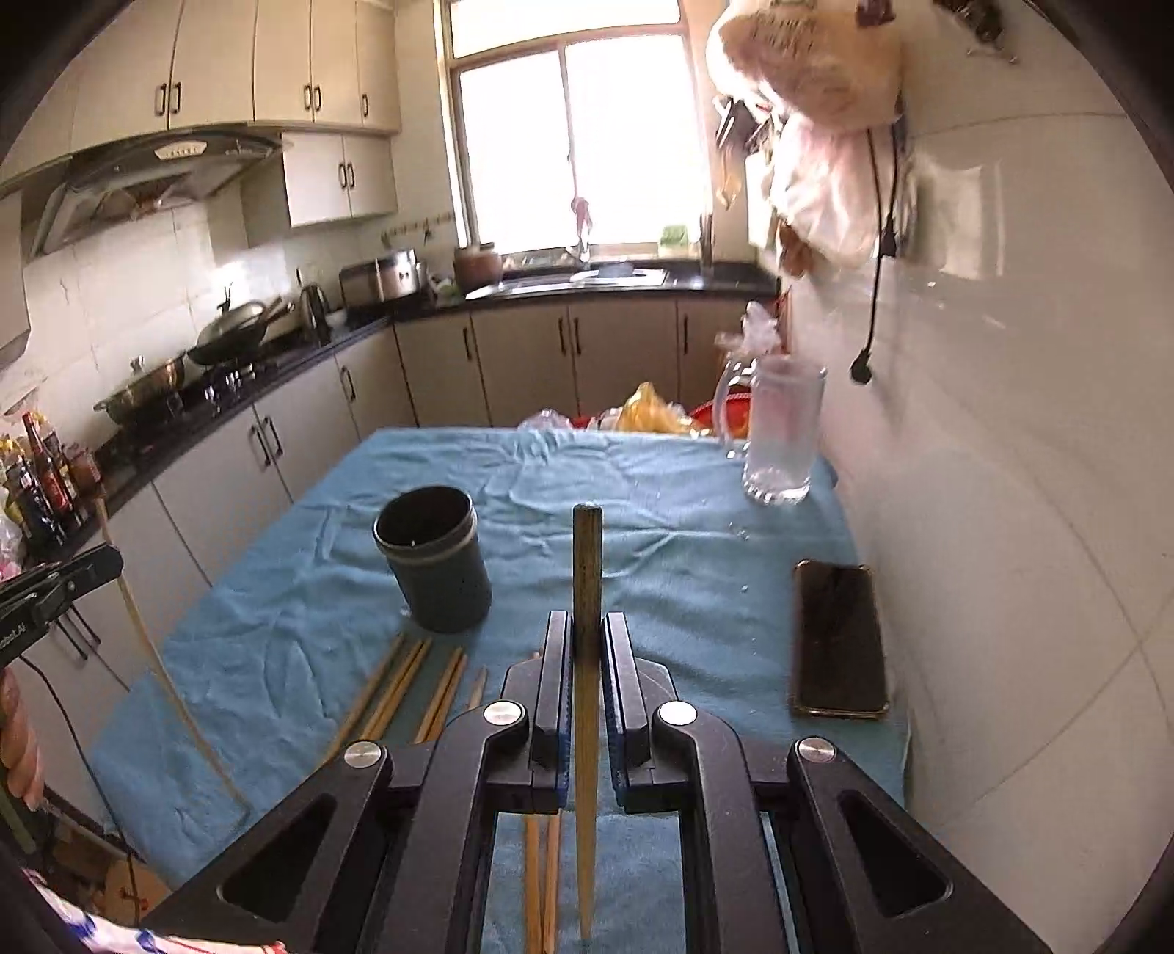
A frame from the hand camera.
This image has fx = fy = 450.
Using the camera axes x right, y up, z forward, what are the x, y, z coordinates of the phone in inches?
(7.6, -5.0, 11.0)
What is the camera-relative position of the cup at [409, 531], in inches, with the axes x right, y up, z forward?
(-5.6, -0.8, 14.1)
